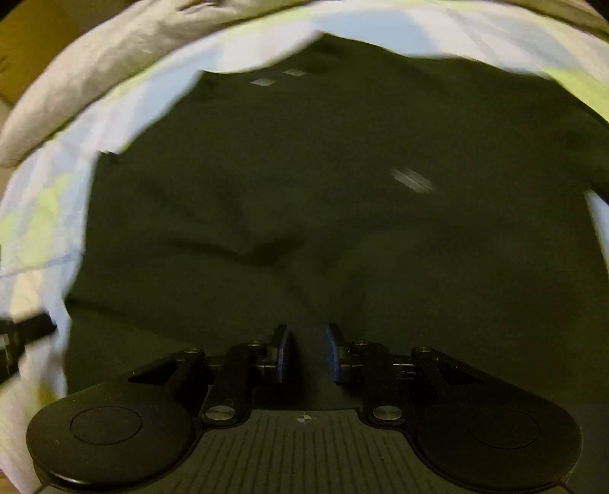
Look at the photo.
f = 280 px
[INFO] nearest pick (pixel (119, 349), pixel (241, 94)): pixel (119, 349)
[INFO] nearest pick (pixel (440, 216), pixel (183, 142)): pixel (440, 216)
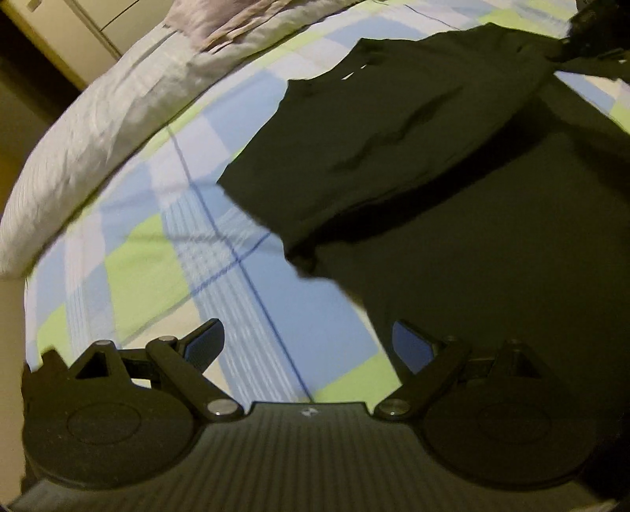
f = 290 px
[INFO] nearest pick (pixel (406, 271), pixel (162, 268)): pixel (406, 271)
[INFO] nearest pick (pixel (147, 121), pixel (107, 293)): pixel (107, 293)
